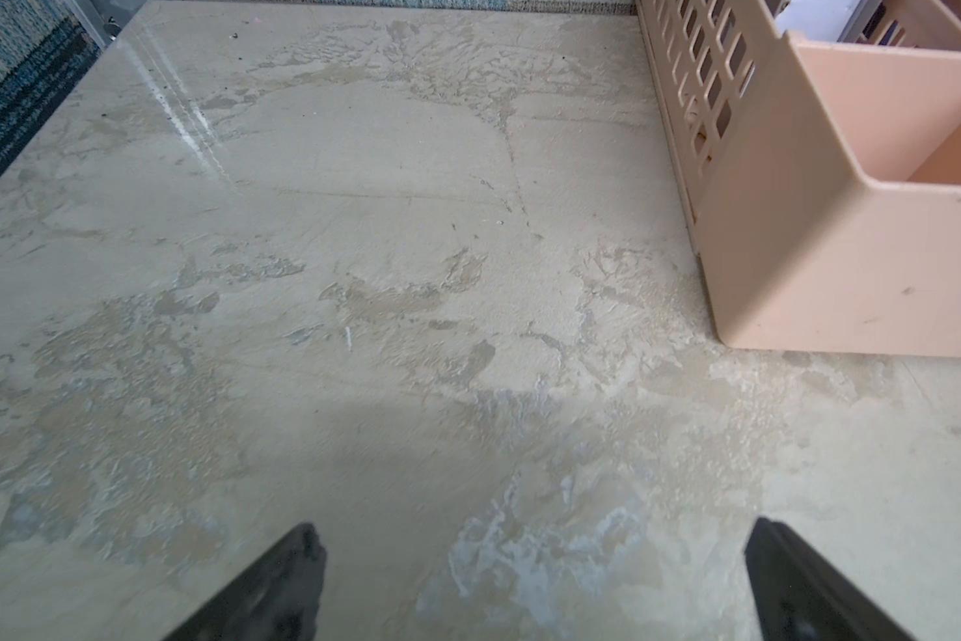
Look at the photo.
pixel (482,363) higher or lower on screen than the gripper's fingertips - Higher.
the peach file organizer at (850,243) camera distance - 133 millimeters.
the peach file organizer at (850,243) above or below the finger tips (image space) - Above.
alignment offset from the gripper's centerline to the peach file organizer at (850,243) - Right by 94 millimeters, up by 42 millimeters.
